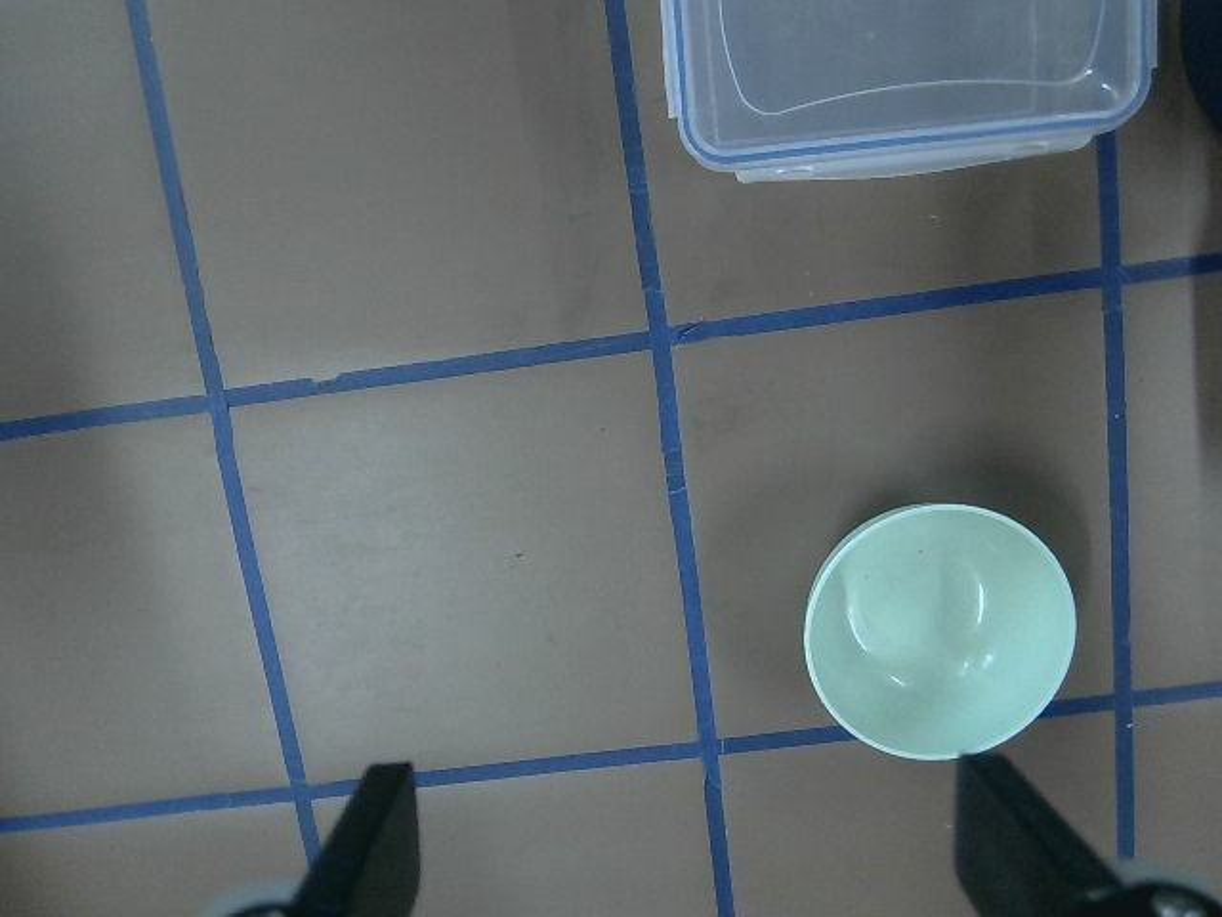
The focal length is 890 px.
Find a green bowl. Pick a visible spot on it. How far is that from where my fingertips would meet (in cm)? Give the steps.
Where the fingertips would meet: pixel (680, 778), depth ≈ 16.0 cm
Green bowl: pixel (940, 610), depth ≈ 49.1 cm
Forward = object depth − fingertip depth = 49.1 − 16.0 = 33.1 cm
Right of the fingertips ≈ 16.8 cm
Down from the fingertips ≈ 2.6 cm
Distance = √(forward² + right² + down²) = √(33.1² + 16.8² + 2.6²) = 37.2 cm
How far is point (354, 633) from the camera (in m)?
0.512
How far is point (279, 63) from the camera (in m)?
0.456
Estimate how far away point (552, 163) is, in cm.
46.0
